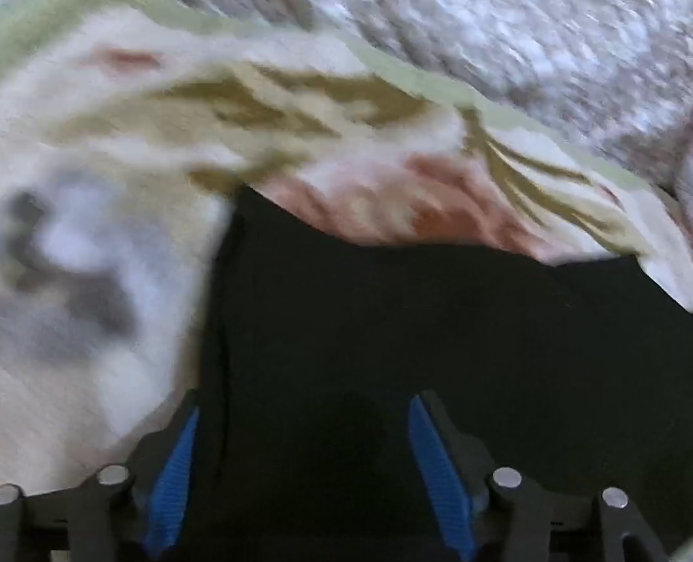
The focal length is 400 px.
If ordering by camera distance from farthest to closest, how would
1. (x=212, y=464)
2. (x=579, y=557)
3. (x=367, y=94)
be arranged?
1. (x=367, y=94)
2. (x=212, y=464)
3. (x=579, y=557)

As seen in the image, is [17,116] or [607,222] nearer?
[17,116]

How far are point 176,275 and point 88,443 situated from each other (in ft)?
0.20

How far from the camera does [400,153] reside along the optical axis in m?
0.27

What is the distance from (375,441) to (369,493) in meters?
0.02

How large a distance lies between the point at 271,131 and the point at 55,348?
0.16 m

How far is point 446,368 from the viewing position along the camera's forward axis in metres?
0.15

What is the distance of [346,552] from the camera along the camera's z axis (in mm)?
95

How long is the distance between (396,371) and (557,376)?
0.09 metres

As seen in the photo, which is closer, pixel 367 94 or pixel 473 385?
pixel 473 385

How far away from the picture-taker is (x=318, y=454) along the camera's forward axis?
11.2cm

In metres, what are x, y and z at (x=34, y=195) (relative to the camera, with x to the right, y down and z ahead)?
(-0.123, -0.036, 0.119)

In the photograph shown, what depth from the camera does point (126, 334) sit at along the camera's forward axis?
0.10m

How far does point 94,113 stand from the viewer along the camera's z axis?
14.7 cm

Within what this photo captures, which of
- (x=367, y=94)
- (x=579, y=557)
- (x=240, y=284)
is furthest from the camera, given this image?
(x=367, y=94)

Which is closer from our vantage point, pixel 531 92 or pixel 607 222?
pixel 607 222

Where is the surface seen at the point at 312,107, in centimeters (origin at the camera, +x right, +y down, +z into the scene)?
(-2.0, -11.1, 23.4)

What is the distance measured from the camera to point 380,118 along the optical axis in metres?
0.29

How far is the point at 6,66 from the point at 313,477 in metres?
0.25

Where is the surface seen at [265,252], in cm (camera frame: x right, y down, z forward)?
(-3.1, -1.1, 14.8)

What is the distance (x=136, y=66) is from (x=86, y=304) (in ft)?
0.55

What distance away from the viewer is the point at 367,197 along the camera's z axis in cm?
22.7

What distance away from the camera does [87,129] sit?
14.1 cm
